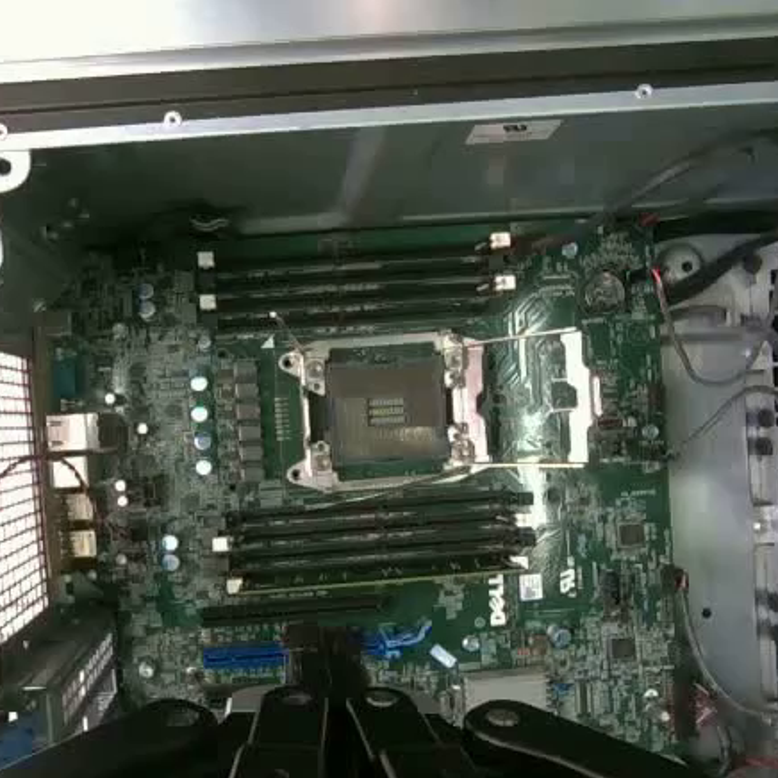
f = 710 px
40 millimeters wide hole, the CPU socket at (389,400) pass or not no
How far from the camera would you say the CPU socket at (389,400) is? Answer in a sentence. The z-distance from the camera to the CPU socket at (389,400) is 13.8 inches.
